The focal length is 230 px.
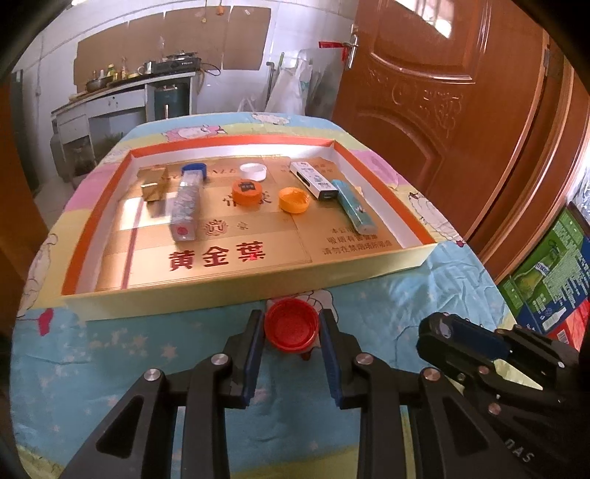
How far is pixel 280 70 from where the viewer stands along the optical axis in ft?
4.04

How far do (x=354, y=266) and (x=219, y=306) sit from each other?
9.5cm

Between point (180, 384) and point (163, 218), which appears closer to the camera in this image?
point (180, 384)

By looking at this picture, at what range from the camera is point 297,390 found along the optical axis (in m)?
0.11

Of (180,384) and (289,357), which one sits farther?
(289,357)

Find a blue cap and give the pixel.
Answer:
(195, 166)

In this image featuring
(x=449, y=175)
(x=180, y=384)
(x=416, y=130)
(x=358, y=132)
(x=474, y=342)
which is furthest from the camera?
(x=358, y=132)

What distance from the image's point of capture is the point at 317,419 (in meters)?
0.10

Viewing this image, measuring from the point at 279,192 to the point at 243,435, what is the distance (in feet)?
0.66

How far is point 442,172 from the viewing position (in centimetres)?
49.7

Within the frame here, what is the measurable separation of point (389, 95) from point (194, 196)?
778 millimetres

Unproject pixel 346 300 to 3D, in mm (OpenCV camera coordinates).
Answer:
(39, 31, 160)

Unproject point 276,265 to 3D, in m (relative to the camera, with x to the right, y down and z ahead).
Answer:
(-0.013, 0.006, 0.171)

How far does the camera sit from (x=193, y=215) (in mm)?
168

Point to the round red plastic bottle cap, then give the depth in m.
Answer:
[291, 324], 0.127 m

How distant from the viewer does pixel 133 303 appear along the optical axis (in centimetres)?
11.0

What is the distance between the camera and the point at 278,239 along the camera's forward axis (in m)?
0.19

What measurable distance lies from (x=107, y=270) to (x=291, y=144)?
27.7cm

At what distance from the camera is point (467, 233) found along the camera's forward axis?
0.46m
